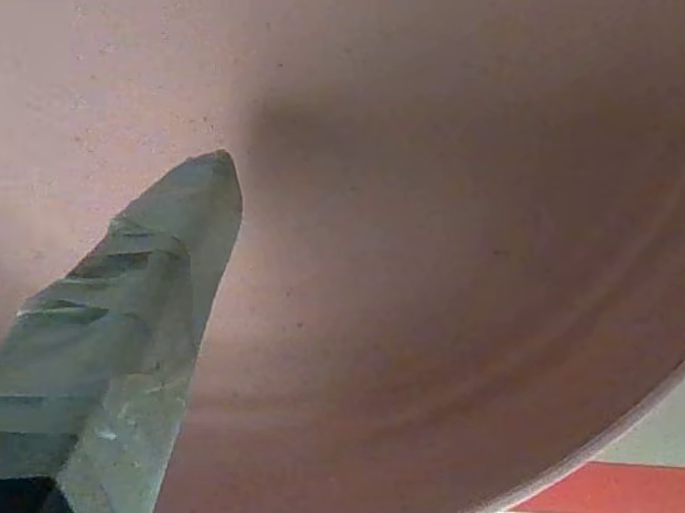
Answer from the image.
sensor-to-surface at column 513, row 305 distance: 13.4cm
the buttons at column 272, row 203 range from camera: not in frame
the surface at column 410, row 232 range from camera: 14.0cm
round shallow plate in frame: yes
